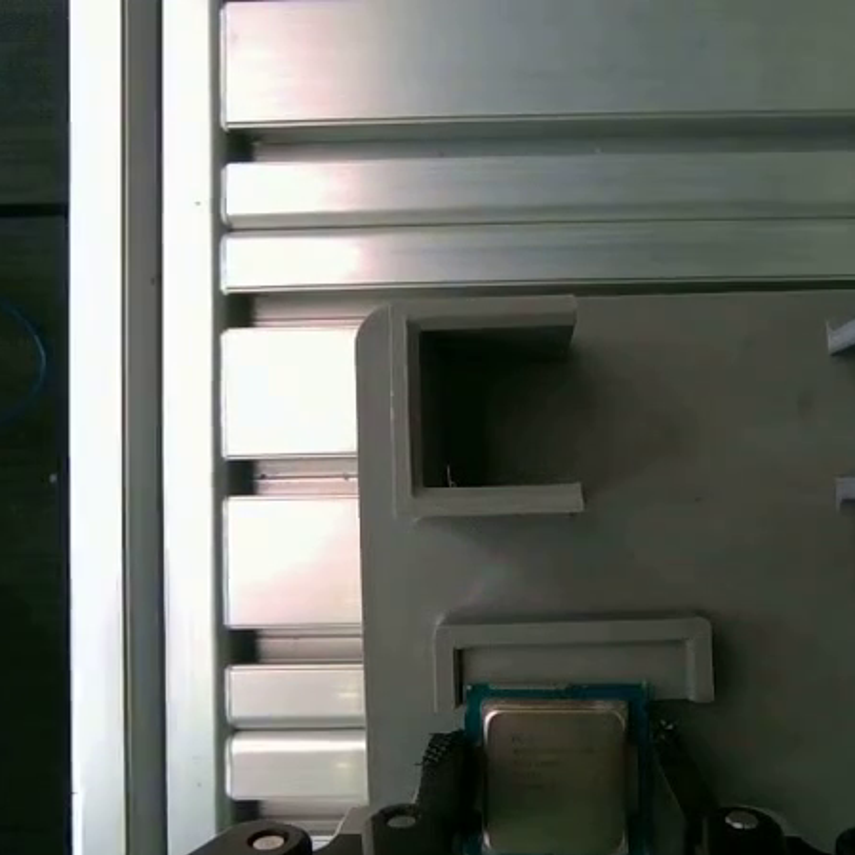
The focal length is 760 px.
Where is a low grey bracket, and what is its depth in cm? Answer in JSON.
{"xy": [657, 652], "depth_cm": 15.9}
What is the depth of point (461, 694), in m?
0.159
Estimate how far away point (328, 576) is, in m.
0.177
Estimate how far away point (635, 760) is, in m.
0.150
